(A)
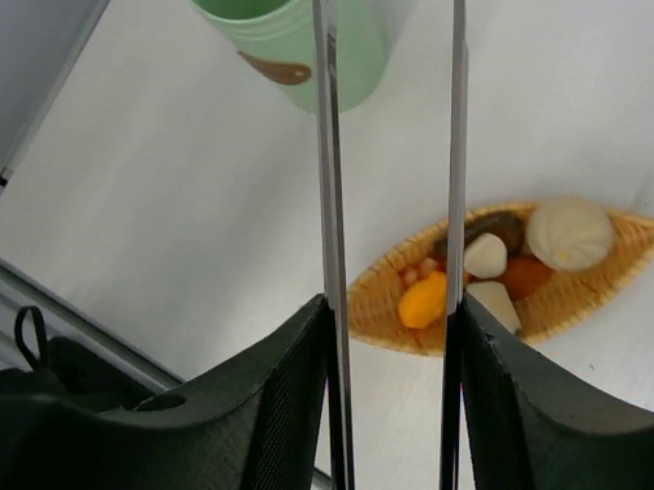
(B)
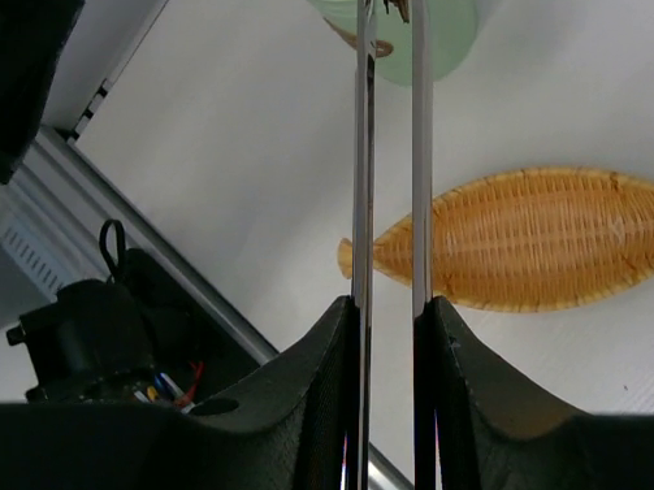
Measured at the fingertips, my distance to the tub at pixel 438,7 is 0.27 m.
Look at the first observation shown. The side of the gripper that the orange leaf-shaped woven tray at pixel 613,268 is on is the right.
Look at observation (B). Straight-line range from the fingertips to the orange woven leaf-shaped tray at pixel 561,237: 0.28 m.
